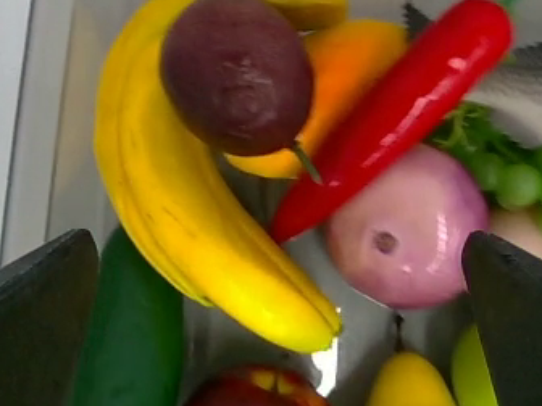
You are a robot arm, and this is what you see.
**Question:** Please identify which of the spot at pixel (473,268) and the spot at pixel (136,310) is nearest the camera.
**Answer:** The spot at pixel (473,268) is nearer.

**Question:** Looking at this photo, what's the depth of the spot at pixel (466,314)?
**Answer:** I'd say 33.8 cm.

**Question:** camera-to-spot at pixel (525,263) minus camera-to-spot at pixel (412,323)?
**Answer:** My estimate is -21.7 cm.

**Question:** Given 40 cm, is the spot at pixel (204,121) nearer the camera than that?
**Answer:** Yep.

